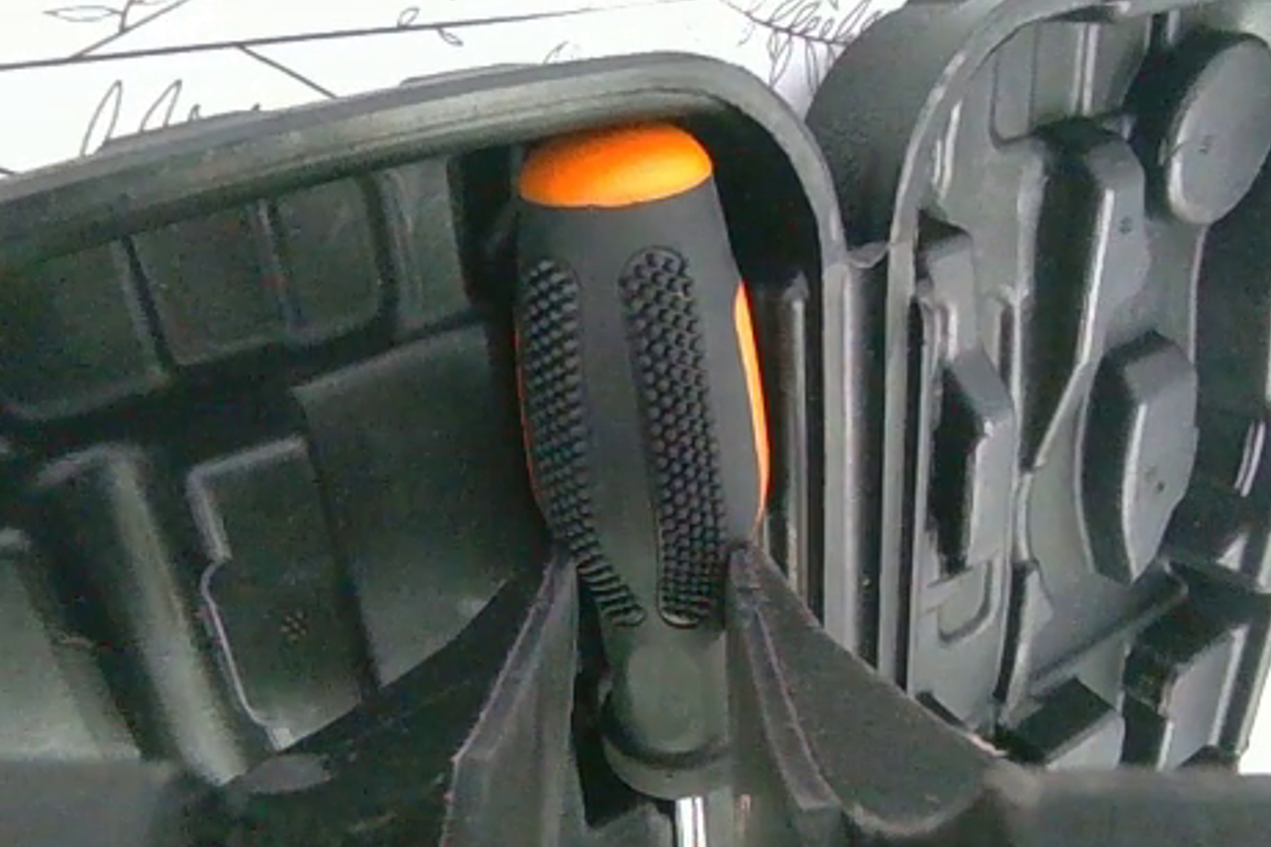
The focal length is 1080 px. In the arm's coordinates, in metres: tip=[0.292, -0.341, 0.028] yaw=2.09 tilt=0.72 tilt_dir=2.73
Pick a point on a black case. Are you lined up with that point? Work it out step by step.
Black case: pixel (153, 459)
Spot straight below the gripper: (644, 568)
Error right in the image: about -0.057 m
Error up in the image: about 0.033 m
Image right, in the arm's axes = (cos(yaw), sin(yaw)) = (cos(2.09), sin(2.09)) = (-0.496, 0.868)
Image up, in the arm's axes = (-sin(yaw), cos(yaw)) = (-0.868, -0.496)
Move = error right * image right + error up * image up = -0.057 * (-0.496, 0.868) + 0.033 * (-0.868, -0.496) = (0.000, -0.066) m
New position = tip + move = (0.292, -0.341) + (0.000, -0.066) = (0.292, -0.407) m
Length of the move = sqrt(0.000^2 + (-0.066)^2) = 0.066 m
Lined up (within 0.02 m)? 0.066 >= 0.02, so no
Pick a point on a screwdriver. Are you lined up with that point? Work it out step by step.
Screwdriver: pixel (638, 343)
Spot straight below the gripper: (644, 568)
Error right in the image: about -0.006 m
Error up in the image: about 0.037 m
Image right, in the arm's axes = (cos(yaw), sin(yaw)) = (cos(2.09), sin(2.09)) = (-0.496, 0.868)
Image up, in the arm's axes = (-sin(yaw), cos(yaw)) = (-0.868, -0.496)
Move = error right * image right + error up * image up = -0.006 * (-0.496, 0.868) + 0.037 * (-0.868, -0.496) = (-0.029, -0.024) m
New position = tip + move = (0.292, -0.341) + (-0.029, -0.024) = (0.263, -0.365) m
Length of the move = sqrt((-0.029)^2 + (-0.024)^2) = 0.038 m
Lined up (within 0.02 m)? 0.038 >= 0.02, so no
